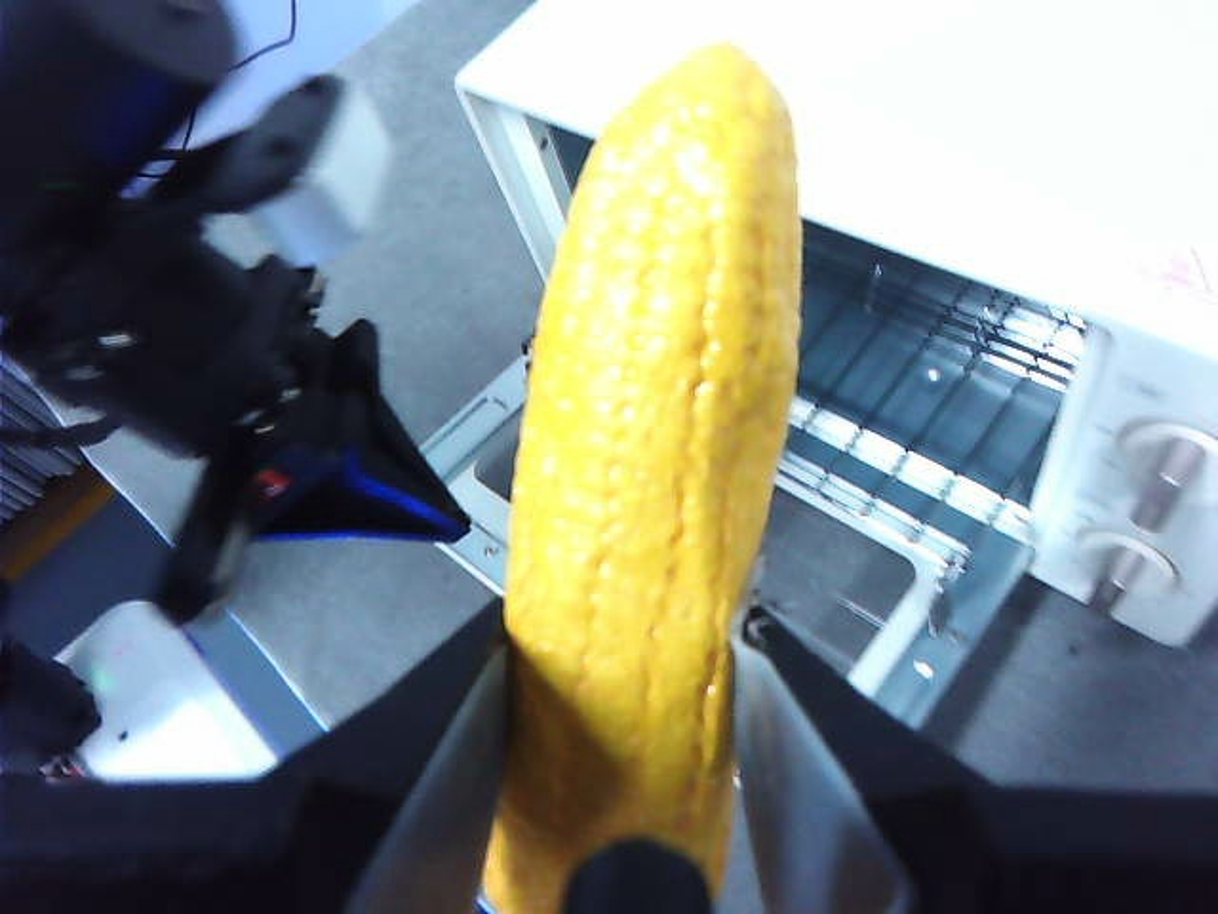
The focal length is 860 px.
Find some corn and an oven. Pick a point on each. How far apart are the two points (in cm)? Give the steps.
Corn: pixel (657, 475), depth ≈ 9.7 cm
Oven: pixel (914, 117), depth ≈ 31.6 cm
Offset across the image ≈ 16.2 cm
Depth offset = 31.6 - 9.7 = 21.9 cm
Straight-line distance = √(offset across the image² + depth offset²) = √(16.2² + 21.9²) = 27.2 cm
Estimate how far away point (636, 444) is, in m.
0.10
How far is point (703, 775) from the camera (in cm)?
8.2
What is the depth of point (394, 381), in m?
0.57
